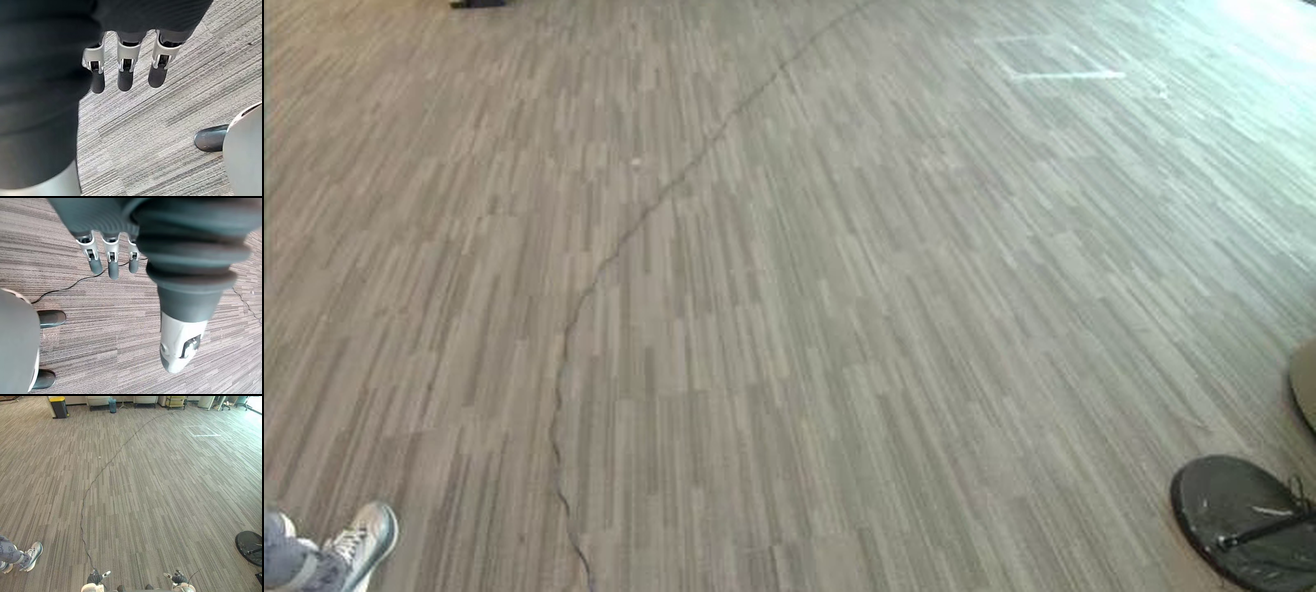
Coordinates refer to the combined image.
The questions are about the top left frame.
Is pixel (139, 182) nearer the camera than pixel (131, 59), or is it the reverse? pixel (131, 59)
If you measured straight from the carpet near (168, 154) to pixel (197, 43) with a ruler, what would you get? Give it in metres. 0.34 m
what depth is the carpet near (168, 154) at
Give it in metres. 0.57 m
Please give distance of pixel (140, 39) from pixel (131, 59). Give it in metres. 0.03 m
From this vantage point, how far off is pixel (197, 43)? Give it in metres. 0.59 m
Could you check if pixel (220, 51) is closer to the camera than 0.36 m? no
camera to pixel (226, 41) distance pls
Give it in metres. 0.57 m
